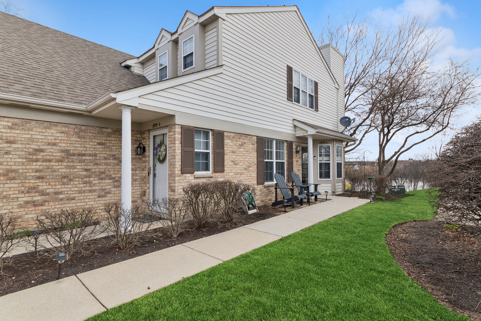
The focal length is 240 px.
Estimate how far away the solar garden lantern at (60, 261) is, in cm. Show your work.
Edge pixels: (56, 253), (58, 279)
Real size ≈ 29.4 cm
Size in pixels = sqrt((58 - 56)^2 + (279 - 253)^2) = 26 px
Depth = focal length * real size / size in pixels = 240 * 29.4 / 26 = 271.4 cm
